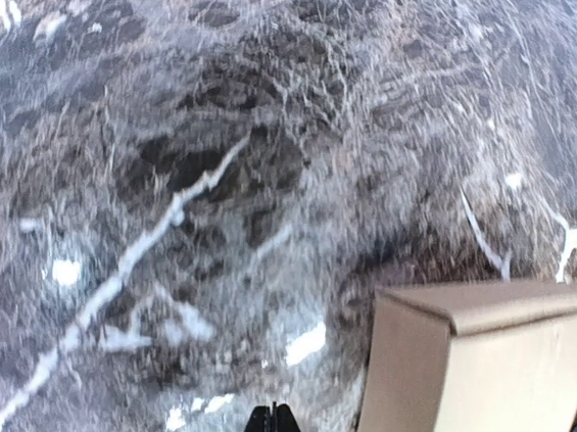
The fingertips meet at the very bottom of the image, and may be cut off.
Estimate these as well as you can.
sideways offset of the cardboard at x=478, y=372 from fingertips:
Right by 6.0 cm.
